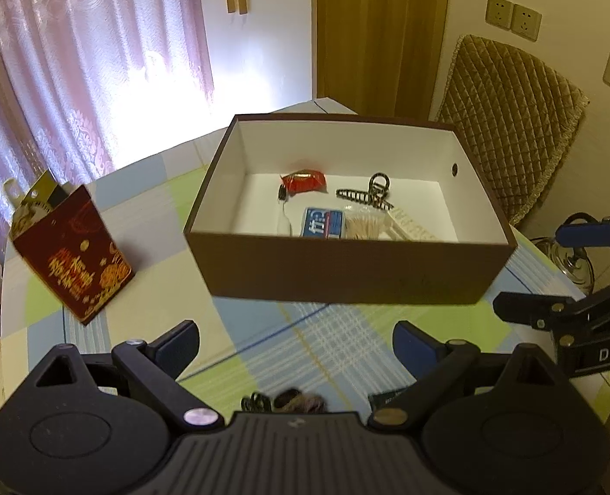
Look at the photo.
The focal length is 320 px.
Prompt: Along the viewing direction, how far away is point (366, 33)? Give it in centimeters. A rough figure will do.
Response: 67 centimeters.

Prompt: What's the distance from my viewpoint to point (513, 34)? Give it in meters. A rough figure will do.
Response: 0.60 meters.

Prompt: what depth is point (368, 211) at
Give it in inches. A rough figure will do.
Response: 19 inches.

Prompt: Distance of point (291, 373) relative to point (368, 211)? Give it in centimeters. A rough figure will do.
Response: 26 centimeters.

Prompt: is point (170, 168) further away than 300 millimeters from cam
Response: Yes.

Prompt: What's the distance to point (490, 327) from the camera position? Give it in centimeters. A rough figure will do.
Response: 35 centimeters.

